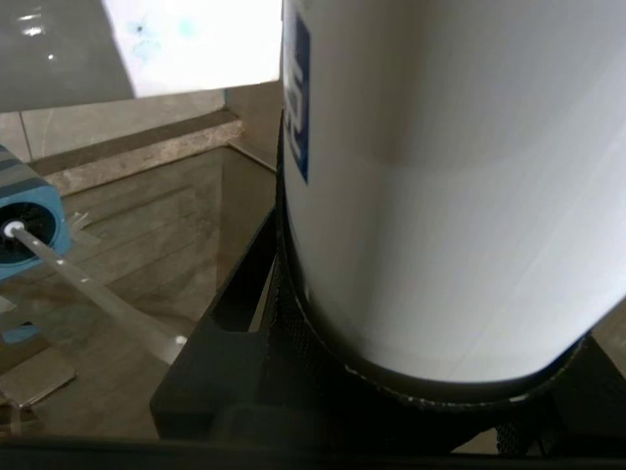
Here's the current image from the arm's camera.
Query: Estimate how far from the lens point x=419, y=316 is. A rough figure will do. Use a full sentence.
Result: The camera is separated from point x=419, y=316 by 6 cm.
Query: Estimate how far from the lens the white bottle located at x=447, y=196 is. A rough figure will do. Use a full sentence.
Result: The camera is separated from the white bottle located at x=447, y=196 by 5 cm.
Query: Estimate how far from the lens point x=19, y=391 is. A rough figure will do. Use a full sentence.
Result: The camera is separated from point x=19, y=391 by 41 cm.
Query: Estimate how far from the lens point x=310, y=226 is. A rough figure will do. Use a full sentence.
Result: The camera is separated from point x=310, y=226 by 6 cm.
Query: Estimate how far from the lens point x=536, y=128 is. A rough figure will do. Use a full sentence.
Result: The camera is separated from point x=536, y=128 by 4 cm.
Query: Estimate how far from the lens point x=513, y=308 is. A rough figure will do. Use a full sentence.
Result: The camera is separated from point x=513, y=308 by 6 cm.
